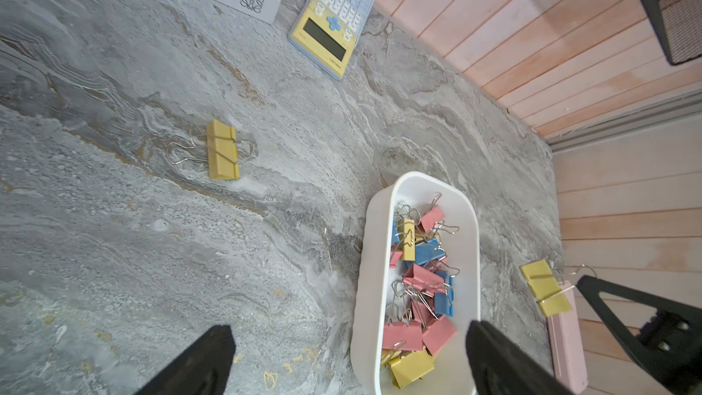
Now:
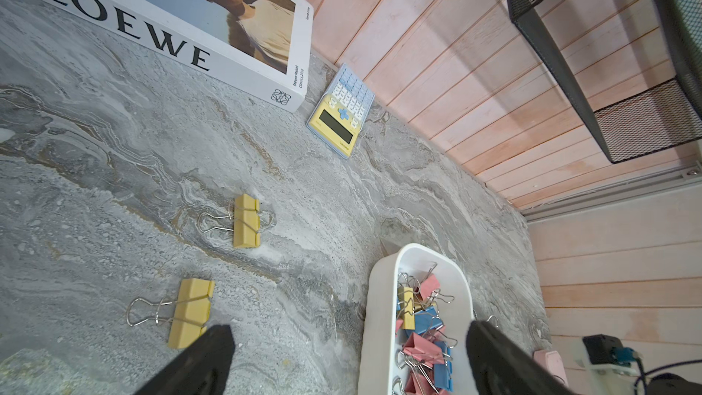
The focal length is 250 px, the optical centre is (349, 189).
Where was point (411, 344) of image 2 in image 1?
[410, 275]
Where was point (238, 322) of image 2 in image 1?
[222, 255]
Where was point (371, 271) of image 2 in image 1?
[368, 204]
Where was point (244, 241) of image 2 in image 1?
[219, 173]
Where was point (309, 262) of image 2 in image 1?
[299, 194]
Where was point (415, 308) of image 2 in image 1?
[416, 240]
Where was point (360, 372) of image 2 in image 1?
[356, 301]
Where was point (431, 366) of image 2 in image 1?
[432, 295]
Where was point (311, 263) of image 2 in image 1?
[301, 196]
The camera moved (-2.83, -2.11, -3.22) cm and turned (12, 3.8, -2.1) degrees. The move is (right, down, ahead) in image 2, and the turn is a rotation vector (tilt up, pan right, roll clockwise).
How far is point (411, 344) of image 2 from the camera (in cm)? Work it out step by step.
In image 1: (410, 275)
Lens distortion: small, but non-square pixels can throw off triangulation
Estimated depth ≈ 32.5 cm
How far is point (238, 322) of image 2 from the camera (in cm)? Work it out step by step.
In image 1: (222, 255)
Lens distortion: small, but non-square pixels can throw off triangulation
Estimated depth ≈ 24.1 cm
